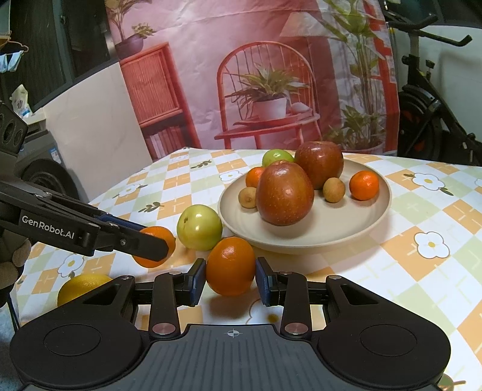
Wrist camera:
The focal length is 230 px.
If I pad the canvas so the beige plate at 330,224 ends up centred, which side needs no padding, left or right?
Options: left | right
left

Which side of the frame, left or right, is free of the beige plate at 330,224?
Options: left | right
left

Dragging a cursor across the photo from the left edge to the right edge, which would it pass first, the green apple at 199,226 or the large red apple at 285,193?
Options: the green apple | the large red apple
the green apple

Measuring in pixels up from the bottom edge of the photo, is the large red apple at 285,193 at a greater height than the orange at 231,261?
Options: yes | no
yes

